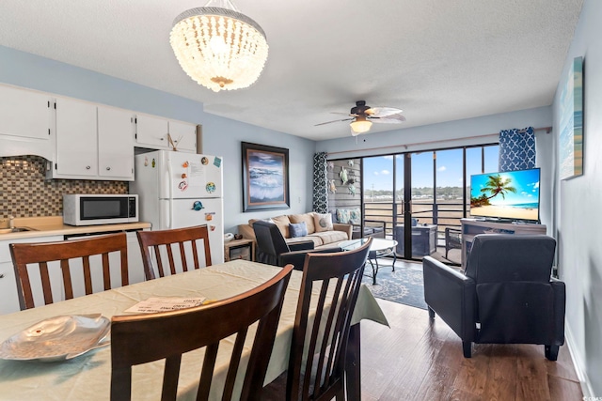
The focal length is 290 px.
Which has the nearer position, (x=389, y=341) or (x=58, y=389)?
(x=58, y=389)

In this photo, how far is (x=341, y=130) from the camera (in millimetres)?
5480

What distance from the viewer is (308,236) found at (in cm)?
509

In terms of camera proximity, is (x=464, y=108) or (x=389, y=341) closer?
(x=389, y=341)

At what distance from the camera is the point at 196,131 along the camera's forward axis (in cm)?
386

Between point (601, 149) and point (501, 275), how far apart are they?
991 mm

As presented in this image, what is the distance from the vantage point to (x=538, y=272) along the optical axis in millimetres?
2051

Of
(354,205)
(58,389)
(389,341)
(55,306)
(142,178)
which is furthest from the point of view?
(354,205)

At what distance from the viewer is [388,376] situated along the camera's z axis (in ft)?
6.56

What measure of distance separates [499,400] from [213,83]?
242 centimetres

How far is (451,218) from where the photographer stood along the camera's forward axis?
5082 millimetres

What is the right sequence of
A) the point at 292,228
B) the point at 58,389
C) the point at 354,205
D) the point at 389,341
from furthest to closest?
the point at 354,205, the point at 292,228, the point at 389,341, the point at 58,389

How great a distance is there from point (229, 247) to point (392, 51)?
314cm

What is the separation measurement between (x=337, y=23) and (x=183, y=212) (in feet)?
7.67

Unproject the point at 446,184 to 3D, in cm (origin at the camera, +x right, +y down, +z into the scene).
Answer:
(251, -28, 504)

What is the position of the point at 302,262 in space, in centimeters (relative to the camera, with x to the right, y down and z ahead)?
(2, 69, 325)

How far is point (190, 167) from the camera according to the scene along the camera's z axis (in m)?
3.24

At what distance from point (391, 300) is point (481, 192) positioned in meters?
2.18

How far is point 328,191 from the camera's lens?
6336mm

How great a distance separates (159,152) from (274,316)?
2793 mm

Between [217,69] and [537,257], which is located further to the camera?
[537,257]

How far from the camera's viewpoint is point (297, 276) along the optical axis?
1.68 meters

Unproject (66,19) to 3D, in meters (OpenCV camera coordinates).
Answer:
(-1.67, -1.29, 2.07)
